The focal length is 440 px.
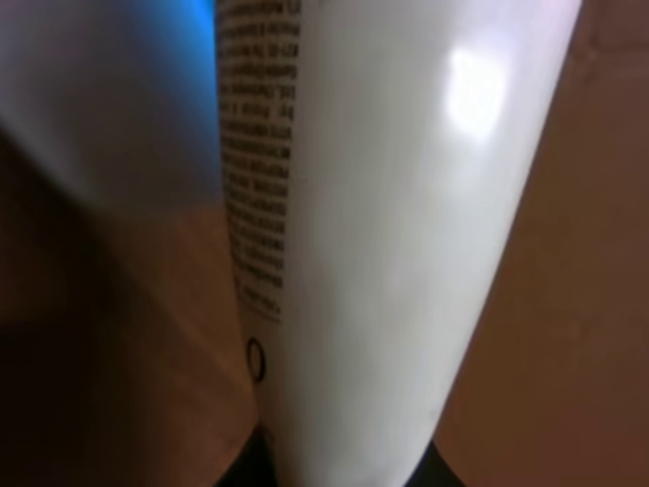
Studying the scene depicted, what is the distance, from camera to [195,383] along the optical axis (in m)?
0.16

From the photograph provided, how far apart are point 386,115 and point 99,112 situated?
3.51 inches

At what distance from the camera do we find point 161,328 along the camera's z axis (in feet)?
0.48

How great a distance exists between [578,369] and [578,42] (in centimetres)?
24.7

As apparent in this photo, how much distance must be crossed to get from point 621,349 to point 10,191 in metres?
0.36

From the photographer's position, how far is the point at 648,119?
0.667ft

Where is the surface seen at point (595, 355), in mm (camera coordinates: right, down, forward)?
(202, 83, 318)

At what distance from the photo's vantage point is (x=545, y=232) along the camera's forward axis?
0.27 m

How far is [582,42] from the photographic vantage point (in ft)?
0.64

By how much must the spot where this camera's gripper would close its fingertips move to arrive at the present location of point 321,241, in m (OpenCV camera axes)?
(-0.003, -0.035, -0.035)

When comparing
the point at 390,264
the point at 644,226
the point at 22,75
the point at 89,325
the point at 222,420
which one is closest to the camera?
the point at 390,264

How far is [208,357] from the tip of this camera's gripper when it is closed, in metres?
0.08

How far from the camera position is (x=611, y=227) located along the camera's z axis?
9.80 inches

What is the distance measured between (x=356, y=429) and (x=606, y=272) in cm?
26.8

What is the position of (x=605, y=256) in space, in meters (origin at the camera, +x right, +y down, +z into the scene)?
(0.173, 0.008, 0.263)

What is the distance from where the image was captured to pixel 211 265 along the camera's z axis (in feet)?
0.52

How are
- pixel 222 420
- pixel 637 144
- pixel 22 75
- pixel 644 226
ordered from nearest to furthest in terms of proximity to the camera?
pixel 22 75 < pixel 222 420 < pixel 637 144 < pixel 644 226

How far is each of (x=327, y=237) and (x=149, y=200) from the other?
95 millimetres

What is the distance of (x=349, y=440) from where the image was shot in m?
0.07

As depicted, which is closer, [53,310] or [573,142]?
[53,310]

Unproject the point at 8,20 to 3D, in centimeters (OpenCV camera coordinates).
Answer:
(-6.8, -4.8, 9.6)

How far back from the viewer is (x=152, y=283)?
0.14 meters

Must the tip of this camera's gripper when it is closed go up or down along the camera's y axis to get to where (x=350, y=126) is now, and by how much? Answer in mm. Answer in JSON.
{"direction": "up", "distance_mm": 49}

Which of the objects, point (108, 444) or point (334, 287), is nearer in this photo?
point (334, 287)

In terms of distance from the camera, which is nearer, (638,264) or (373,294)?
(373,294)

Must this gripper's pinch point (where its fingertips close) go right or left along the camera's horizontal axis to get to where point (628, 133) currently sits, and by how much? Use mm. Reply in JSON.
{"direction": "right", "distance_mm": 148}
